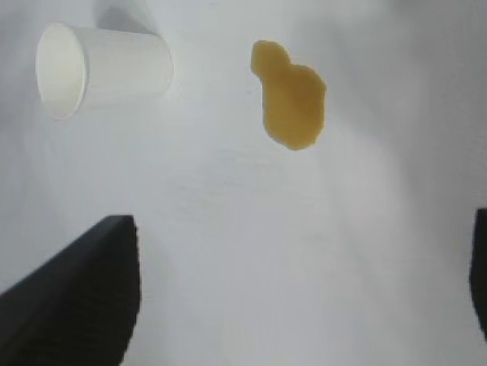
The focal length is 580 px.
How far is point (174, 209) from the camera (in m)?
0.459
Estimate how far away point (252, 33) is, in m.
0.393
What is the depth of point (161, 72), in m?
0.441
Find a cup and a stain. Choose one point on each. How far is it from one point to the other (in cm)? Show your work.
Cup: pixel (87, 67), depth ≈ 38.0 cm
Stain: pixel (294, 90), depth ≈ 37.2 cm
Offset in the image plane ≈ 13.5 cm
Depth offset = 38.0 - 37.2 = 0.8 cm
Distance = sqrt(offset in the image plane^2 + depth offset^2) = sqrt(13.5^2 + 0.8^2) = 13.5 cm
